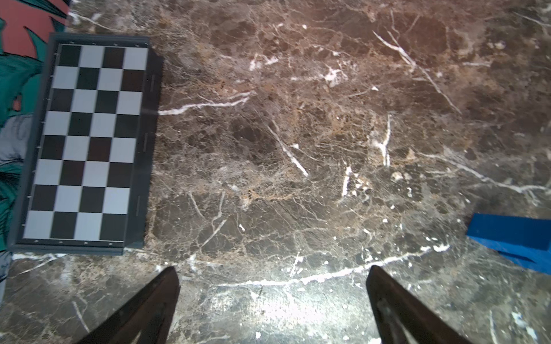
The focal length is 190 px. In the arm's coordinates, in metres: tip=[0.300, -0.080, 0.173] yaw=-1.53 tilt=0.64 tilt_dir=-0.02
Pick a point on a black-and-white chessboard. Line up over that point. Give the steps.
Black-and-white chessboard: pixel (86, 142)
Going straight down, the gripper lands at: (266, 230)
Error right in the picture ≈ -0.211 m
Error up in the picture ≈ 0.100 m
Picture right, in the arm's axes = (cos(yaw), sin(yaw)) = (cos(-1.53), sin(-1.53)) = (0.041, -0.999)
Picture up, in the arm's axes = (-sin(yaw), cos(yaw)) = (0.999, 0.041)
Move = error right * picture right + error up * picture up = -0.211 * (0.041, -0.999) + 0.100 * (0.999, 0.041) = (0.091, 0.215) m
Target = tip + move = (0.300, -0.080) + (0.091, 0.215) = (0.391, 0.135) m
Distance to move = sqrt(0.091^2 + 0.215^2) = 0.233 m
Lined up before the move (within 0.02 m)? 0.233 >= 0.02, so no
